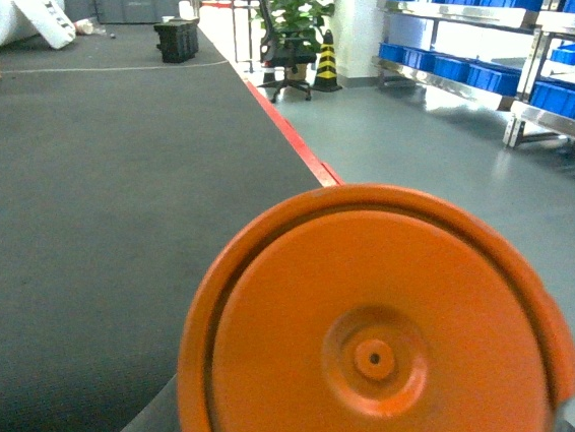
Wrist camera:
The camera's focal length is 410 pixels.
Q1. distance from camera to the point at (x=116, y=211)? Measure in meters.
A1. Looking through the camera, the point at (x=116, y=211) is about 0.58 meters away.

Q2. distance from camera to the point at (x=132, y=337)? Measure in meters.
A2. Looking through the camera, the point at (x=132, y=337) is about 0.38 meters away.

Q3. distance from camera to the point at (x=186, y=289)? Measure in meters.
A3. Looking through the camera, the point at (x=186, y=289) is about 0.44 meters away.

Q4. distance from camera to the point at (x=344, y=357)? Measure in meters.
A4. Looking through the camera, the point at (x=344, y=357) is about 0.07 meters away.

